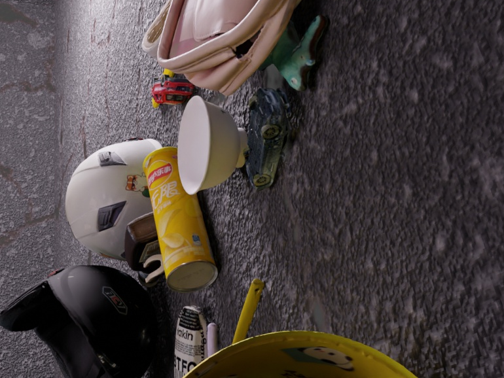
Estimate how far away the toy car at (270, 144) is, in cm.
63.5
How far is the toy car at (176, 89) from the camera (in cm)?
95.2
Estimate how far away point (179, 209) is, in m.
0.814
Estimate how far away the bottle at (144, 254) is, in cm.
97.1
